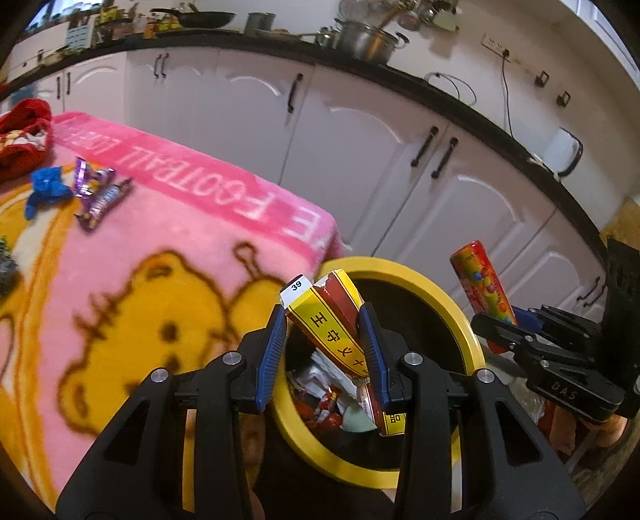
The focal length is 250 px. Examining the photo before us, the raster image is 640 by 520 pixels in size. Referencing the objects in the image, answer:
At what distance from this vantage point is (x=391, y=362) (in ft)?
0.25

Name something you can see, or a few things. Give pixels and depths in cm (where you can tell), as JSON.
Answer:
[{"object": "pink blanket", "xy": [169, 224], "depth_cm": 19.2}, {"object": "blue wrapper", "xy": [45, 188]}, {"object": "yellow-rimmed trash bin", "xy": [464, 320], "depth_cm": 28.9}]

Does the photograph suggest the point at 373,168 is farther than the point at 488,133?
Yes

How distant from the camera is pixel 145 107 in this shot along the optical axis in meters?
0.89

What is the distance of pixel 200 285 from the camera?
0.17m

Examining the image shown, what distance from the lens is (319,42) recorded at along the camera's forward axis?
771 millimetres

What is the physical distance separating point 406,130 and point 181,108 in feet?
2.99

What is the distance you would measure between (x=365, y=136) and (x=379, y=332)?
63.1 cm

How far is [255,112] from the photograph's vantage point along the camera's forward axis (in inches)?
27.29

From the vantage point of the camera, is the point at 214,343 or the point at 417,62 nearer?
the point at 214,343

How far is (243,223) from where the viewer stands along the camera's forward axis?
0.22m

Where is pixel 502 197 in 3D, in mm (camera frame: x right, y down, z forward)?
(491, -153, 517)

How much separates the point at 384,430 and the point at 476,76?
4.071 ft

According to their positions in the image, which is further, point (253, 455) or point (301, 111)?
point (301, 111)

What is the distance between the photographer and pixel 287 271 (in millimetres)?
201

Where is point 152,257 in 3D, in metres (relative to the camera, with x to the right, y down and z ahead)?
(-0.135, 0.002, 0.165)

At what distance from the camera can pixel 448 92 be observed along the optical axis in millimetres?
734

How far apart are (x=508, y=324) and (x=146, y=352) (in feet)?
0.81
